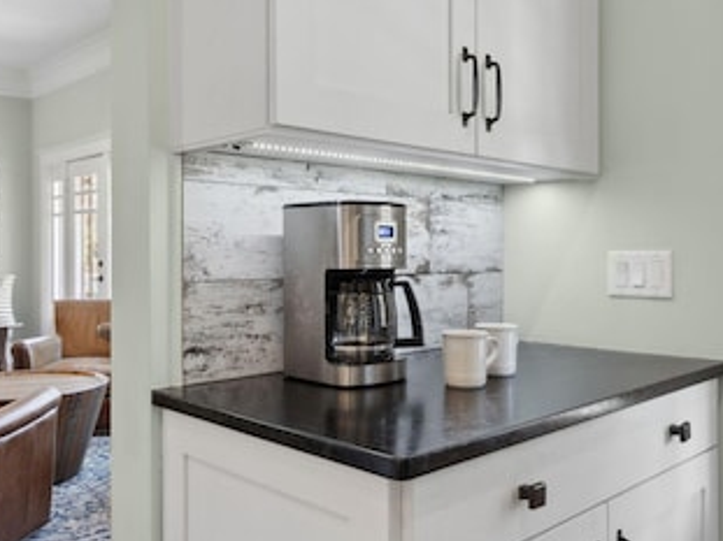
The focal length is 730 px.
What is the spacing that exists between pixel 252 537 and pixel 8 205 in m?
6.86

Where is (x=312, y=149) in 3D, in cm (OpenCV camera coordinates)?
(-10, -25, 152)

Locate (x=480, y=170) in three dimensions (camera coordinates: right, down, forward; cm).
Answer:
(31, -26, 190)

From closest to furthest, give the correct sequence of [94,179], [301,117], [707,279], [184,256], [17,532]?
[301,117] → [184,256] → [707,279] → [17,532] → [94,179]

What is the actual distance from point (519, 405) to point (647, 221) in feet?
2.82

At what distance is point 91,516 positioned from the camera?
3.29 meters

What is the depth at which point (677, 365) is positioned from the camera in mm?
1735

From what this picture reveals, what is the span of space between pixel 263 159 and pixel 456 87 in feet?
1.49

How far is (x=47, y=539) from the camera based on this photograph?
3057mm

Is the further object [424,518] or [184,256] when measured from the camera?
[184,256]

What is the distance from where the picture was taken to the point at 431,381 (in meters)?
1.58

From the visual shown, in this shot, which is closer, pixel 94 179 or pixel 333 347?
pixel 333 347

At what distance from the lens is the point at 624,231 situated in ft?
6.49

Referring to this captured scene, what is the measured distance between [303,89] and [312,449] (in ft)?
2.00

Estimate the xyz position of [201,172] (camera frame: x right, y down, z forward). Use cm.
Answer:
(-34, -21, 154)

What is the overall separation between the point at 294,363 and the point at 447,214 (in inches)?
28.8

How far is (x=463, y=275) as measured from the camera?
2.14 meters

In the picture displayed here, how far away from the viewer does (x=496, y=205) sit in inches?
88.5

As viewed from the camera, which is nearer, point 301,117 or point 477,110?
point 301,117

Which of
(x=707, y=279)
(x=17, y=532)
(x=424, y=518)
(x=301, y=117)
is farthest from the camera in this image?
(x=17, y=532)

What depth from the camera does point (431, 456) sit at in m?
1.01

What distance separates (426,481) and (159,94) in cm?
93

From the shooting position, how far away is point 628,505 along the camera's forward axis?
56.8 inches
